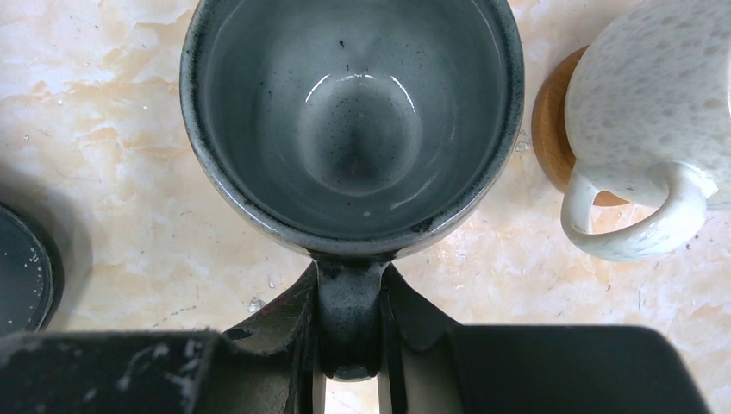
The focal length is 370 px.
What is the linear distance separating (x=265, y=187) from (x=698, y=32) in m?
0.15

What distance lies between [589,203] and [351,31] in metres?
0.14

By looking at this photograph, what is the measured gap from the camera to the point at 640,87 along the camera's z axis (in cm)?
13.6

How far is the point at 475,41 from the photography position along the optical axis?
100 mm

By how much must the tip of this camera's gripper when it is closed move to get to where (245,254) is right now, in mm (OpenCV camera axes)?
(-61, 3, 51)

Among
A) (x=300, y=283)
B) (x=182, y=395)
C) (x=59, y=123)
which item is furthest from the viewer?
(x=59, y=123)

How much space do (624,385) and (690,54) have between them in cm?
14.0

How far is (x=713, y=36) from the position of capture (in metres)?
0.12

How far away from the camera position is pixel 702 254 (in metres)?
0.22

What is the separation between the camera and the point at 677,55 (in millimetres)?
125

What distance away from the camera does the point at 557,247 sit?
215 mm

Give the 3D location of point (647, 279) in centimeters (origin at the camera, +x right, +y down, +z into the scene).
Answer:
(17.0, 4.2, 22.2)

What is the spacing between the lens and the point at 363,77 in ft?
0.42

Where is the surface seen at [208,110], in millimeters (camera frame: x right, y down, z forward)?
(-38, -24, 88)

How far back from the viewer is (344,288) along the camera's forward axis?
10.1 cm

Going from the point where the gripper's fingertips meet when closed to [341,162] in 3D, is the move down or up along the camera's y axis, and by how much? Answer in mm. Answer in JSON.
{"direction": "up", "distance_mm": 37}

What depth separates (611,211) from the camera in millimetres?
216

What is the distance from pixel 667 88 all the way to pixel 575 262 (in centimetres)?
11.7

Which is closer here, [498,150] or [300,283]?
[498,150]

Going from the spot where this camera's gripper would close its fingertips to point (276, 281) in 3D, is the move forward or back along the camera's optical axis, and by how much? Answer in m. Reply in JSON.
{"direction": "forward", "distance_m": 0.054}

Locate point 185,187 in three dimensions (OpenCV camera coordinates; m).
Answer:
(-0.094, -0.011, 0.193)

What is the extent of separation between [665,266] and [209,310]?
0.878 feet

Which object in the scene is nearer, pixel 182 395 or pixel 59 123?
pixel 182 395

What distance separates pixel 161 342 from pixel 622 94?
0.561 ft

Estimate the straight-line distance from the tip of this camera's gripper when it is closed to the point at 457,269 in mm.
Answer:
85

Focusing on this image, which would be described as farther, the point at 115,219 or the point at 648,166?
the point at 115,219

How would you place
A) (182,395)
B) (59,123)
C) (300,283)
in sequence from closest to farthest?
(182,395) → (300,283) → (59,123)
